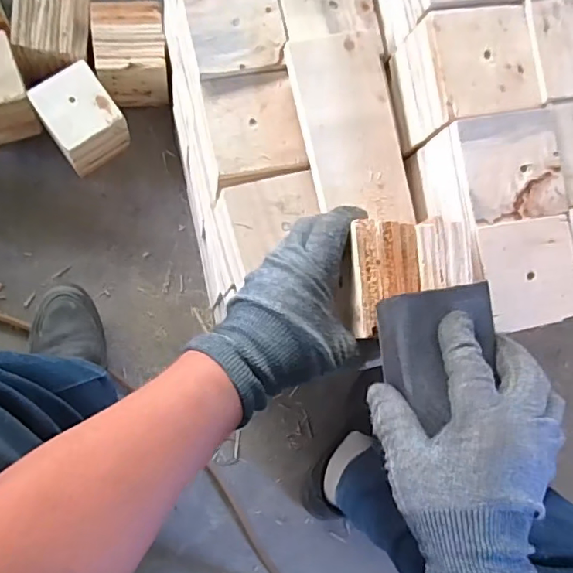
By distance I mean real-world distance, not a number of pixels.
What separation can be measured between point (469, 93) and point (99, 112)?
463 mm

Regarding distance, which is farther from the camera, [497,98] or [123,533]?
[497,98]

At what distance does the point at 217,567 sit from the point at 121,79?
27.92 inches

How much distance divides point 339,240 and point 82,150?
461 mm

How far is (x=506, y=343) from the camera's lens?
0.373m

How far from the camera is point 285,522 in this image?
2.452ft

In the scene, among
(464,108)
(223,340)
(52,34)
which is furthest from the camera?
(52,34)

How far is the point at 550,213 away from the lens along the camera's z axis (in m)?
0.472

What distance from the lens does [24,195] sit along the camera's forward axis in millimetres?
755

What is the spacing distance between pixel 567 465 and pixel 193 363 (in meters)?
0.780

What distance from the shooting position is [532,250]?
0.461 metres

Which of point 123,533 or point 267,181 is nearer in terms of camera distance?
point 123,533

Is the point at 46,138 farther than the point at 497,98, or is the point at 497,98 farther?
the point at 46,138

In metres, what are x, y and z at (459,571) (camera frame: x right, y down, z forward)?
(0.101, 0.169, 0.292)

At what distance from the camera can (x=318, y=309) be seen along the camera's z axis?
386mm

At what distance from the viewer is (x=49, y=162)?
77.4cm

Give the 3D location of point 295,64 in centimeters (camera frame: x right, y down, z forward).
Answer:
(0.5, -19.6, 50.4)

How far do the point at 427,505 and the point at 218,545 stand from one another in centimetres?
52.6

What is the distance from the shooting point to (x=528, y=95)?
0.486 meters

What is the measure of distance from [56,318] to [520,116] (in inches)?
22.64

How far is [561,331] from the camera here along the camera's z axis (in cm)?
88.4

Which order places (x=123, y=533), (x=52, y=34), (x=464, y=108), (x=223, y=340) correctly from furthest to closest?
(x=52, y=34), (x=464, y=108), (x=223, y=340), (x=123, y=533)

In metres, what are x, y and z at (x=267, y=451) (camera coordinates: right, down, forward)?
(-0.032, 0.254, 0.761)
